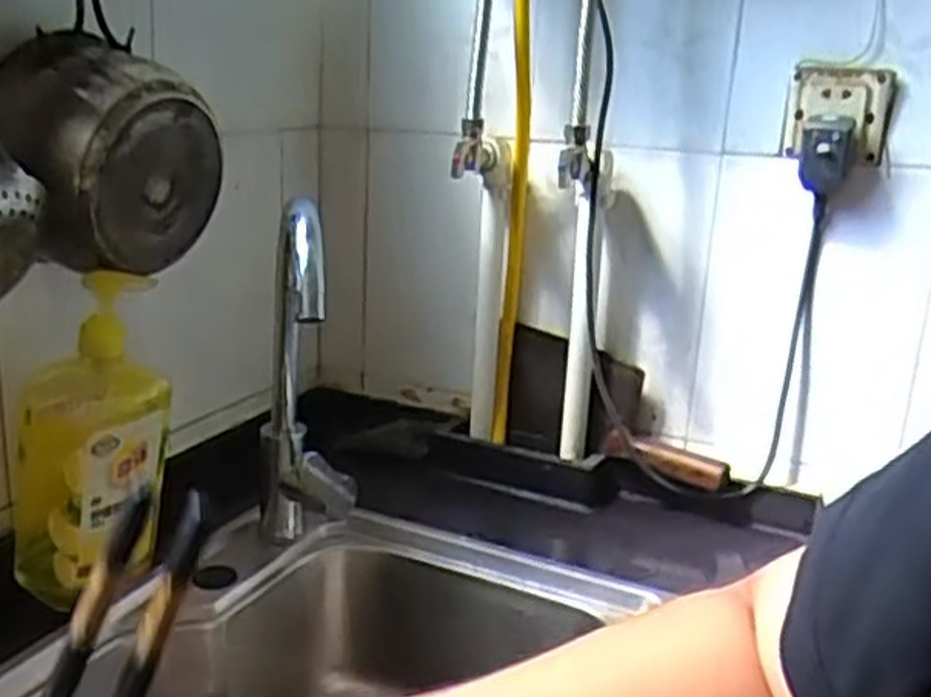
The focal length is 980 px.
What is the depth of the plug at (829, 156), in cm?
86.3
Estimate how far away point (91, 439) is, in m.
0.753
